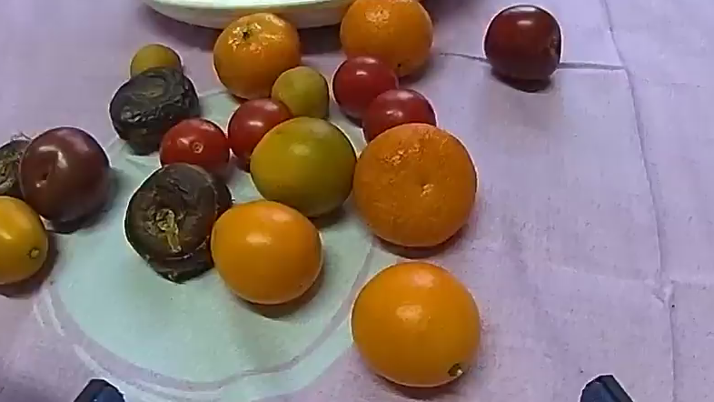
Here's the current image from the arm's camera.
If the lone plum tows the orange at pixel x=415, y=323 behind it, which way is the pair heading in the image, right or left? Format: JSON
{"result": "right"}
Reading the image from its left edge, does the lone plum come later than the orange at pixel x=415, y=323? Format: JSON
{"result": "yes"}
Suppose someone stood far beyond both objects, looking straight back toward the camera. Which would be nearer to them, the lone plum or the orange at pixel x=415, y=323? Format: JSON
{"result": "the lone plum"}
